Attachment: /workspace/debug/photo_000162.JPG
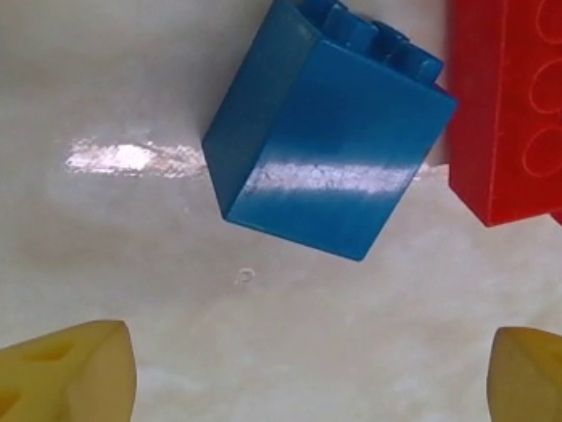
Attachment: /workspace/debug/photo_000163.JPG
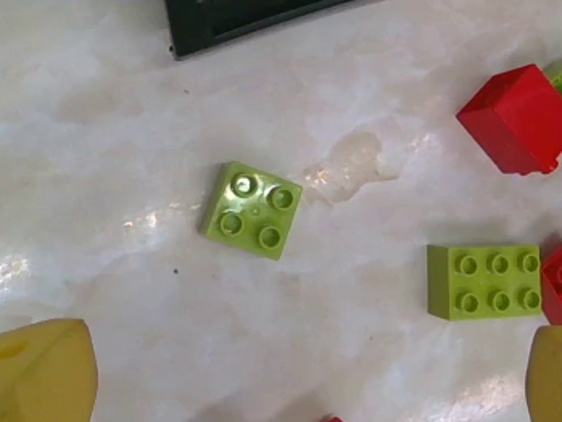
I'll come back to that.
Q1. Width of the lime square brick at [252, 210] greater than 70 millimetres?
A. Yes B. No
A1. B

